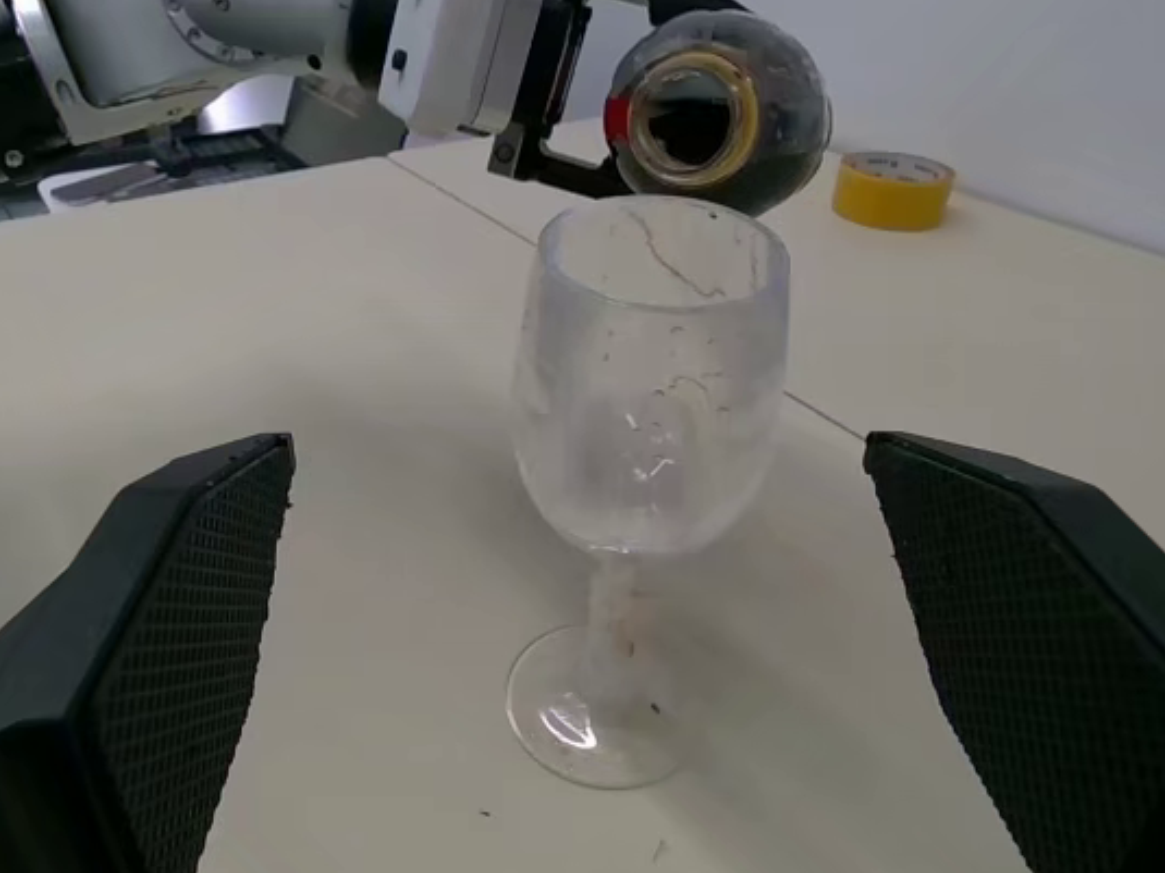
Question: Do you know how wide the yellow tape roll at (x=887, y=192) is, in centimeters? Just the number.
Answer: 8.2

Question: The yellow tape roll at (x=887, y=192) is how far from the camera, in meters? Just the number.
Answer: 0.644

